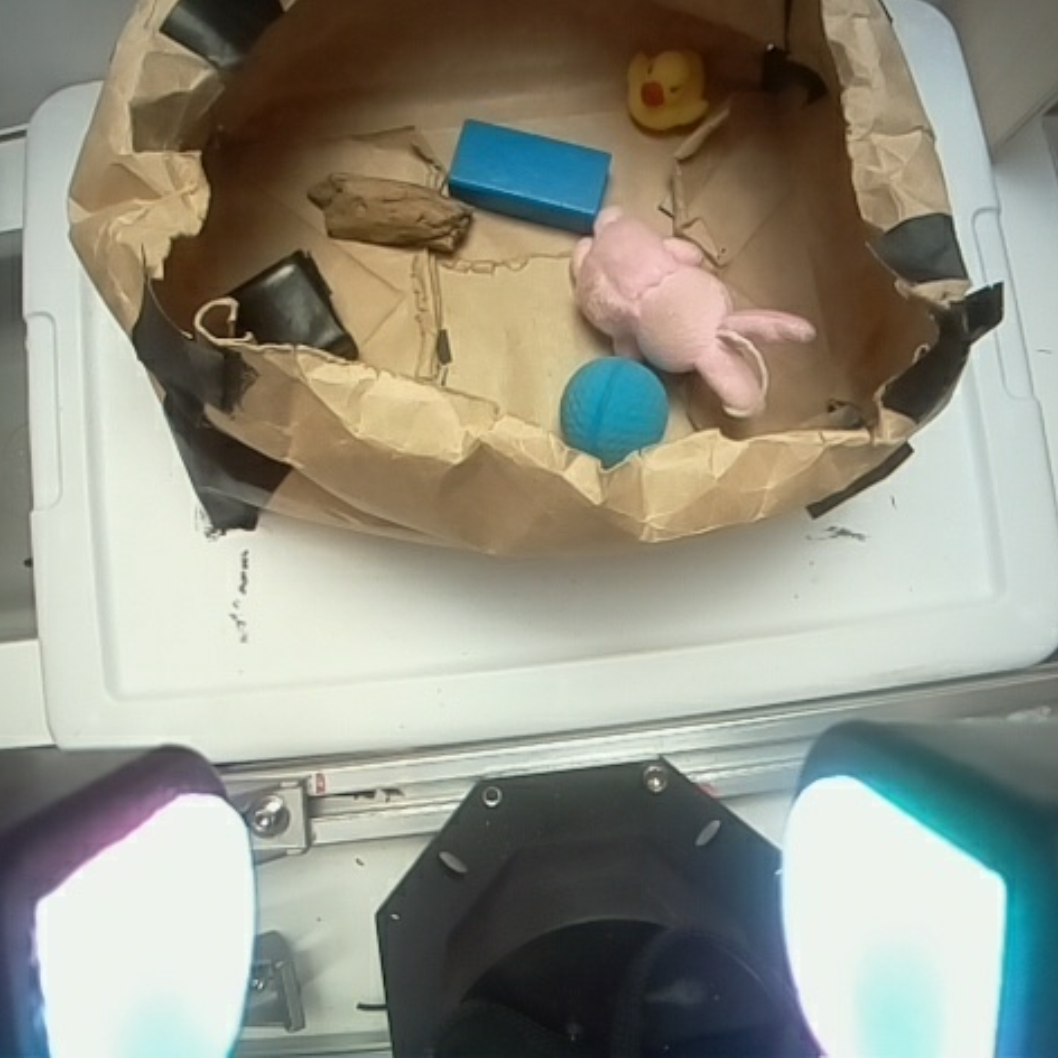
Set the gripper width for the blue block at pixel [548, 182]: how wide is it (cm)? The blue block at pixel [548, 182]: about 3.4 cm.
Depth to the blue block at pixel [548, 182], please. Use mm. The depth is 292 mm.
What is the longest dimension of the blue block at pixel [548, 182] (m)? It's about 0.061 m long.
